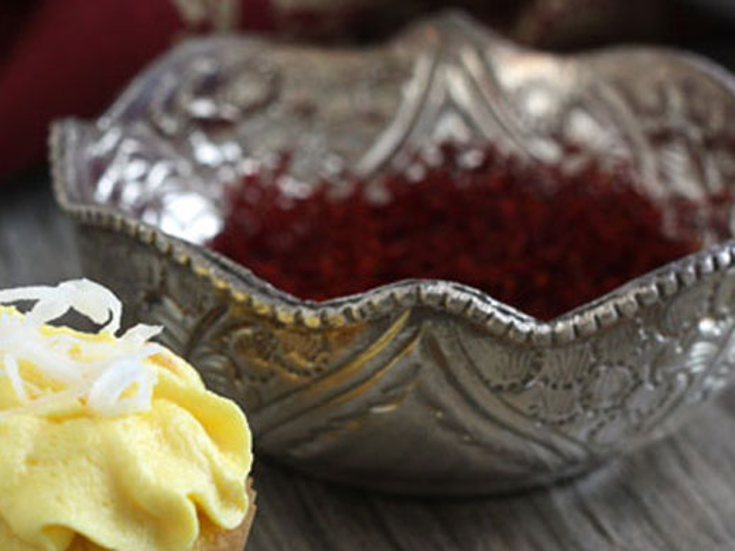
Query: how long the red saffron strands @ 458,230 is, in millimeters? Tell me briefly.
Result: Around 98 millimetres, longest side.
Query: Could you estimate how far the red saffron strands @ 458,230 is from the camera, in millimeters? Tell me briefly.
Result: Close to 521 millimetres.
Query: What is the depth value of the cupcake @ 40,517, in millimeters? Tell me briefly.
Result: 390 millimetres, roughly.
